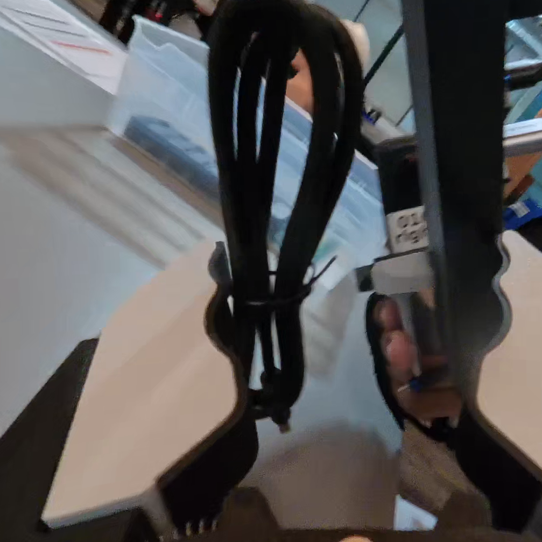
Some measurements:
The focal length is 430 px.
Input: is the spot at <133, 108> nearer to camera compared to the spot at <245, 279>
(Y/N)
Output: N
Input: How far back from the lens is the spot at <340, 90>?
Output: roughly 3.6 in
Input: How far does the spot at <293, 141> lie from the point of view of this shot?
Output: roughly 15.2 in
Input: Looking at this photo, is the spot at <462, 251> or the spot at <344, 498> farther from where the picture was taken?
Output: the spot at <344, 498>
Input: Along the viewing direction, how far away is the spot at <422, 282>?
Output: roughly 6.5 in
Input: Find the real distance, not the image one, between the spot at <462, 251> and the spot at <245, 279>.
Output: roughly 2.8 in
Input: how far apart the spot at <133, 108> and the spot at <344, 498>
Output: roughly 14.8 in
